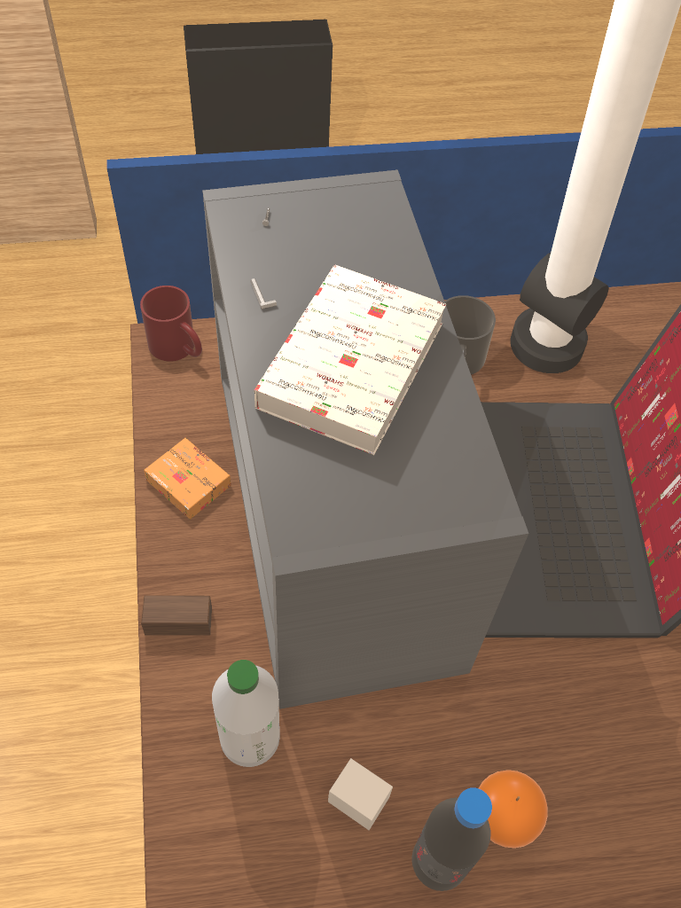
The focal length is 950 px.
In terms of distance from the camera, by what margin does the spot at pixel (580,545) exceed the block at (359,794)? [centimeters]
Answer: 21 cm
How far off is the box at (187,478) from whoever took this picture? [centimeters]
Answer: 123 cm
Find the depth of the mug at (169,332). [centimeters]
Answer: 132 cm
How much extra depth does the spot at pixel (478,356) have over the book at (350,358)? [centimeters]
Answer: 44 cm
